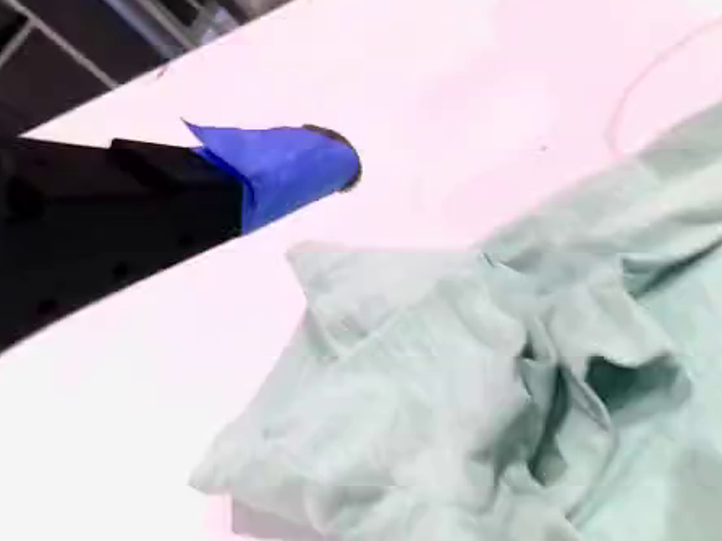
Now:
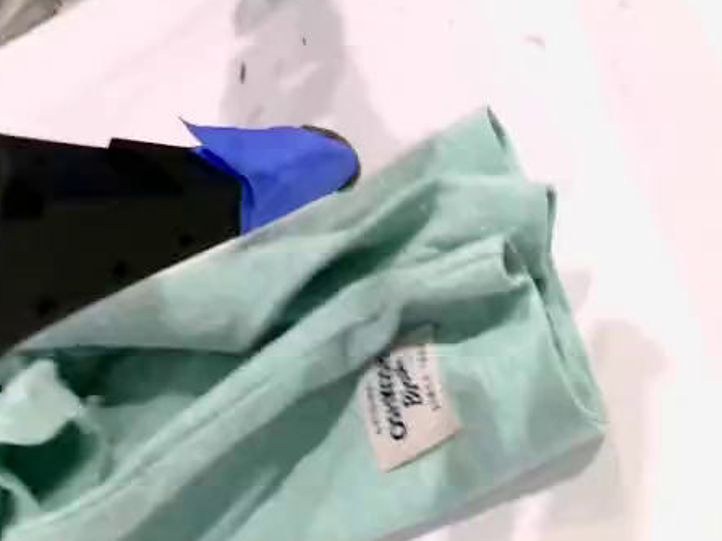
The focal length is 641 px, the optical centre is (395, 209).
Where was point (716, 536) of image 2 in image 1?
out of view
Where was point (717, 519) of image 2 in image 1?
out of view
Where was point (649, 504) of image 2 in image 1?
out of view
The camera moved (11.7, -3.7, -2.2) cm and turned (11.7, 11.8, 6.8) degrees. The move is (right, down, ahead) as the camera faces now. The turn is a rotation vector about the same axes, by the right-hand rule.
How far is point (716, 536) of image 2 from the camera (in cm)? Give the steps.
In image 1: out of view, so can't triangulate
Depth ~ 8.8 cm
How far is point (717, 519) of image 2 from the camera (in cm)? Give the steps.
In image 1: out of view, so can't triangulate
Depth ~ 8.9 cm
